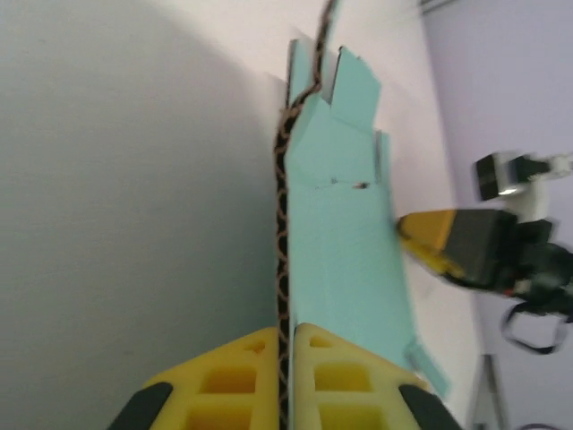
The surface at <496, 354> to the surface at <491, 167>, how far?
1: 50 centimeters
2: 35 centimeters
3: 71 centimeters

1: 50 centimeters

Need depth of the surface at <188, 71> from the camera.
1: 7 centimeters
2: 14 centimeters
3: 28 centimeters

2: 14 centimeters

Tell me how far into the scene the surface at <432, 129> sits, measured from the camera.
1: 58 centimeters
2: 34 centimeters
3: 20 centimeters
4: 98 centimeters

1: 58 centimeters

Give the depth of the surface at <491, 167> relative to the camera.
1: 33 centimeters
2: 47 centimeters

1: 33 centimeters

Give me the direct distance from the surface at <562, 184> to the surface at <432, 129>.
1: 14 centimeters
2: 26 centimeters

2: 26 centimeters

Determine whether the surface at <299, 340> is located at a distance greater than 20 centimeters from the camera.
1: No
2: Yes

1: No

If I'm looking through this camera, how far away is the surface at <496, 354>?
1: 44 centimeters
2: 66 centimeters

2: 66 centimeters

